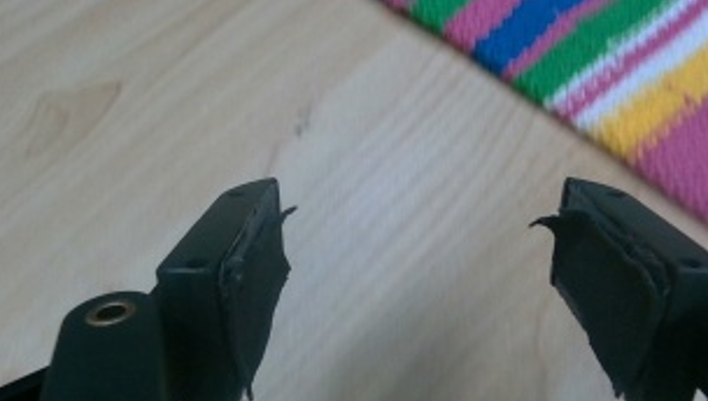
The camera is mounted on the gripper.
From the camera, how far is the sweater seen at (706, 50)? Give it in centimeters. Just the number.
18.2
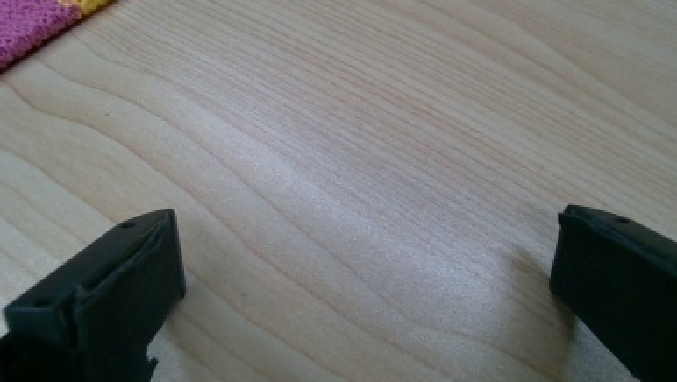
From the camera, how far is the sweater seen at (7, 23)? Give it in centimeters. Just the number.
12.7
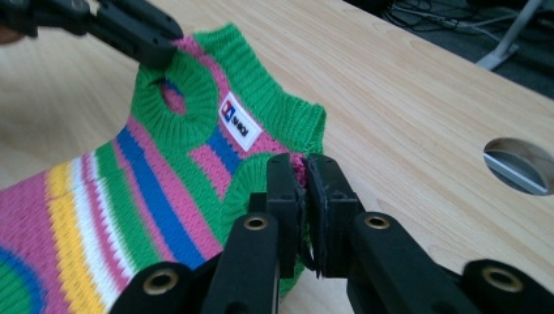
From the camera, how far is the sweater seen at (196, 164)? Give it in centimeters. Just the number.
17.3
